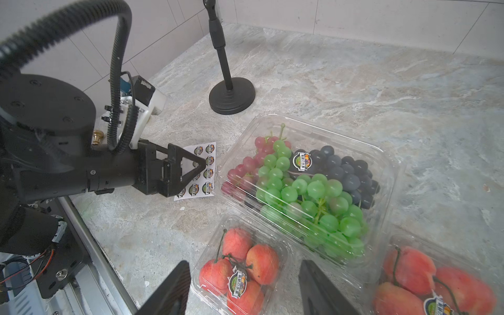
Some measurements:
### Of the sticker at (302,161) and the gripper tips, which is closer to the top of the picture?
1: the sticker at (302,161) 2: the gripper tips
1

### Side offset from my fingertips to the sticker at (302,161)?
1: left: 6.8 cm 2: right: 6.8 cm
2

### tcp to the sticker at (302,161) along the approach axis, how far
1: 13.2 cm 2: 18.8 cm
1

